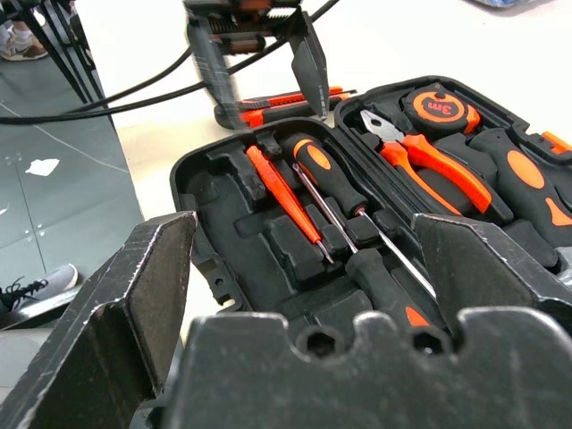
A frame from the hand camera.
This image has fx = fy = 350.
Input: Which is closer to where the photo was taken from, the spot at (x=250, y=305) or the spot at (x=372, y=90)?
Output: spot at (x=250, y=305)
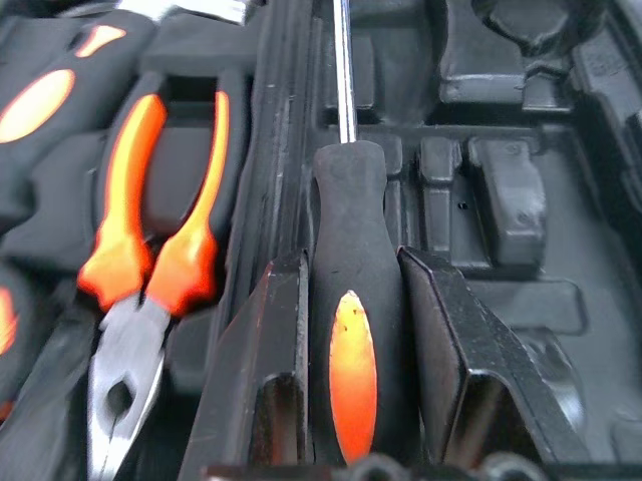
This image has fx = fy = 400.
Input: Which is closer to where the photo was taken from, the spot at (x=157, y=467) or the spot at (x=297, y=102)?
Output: spot at (x=157, y=467)
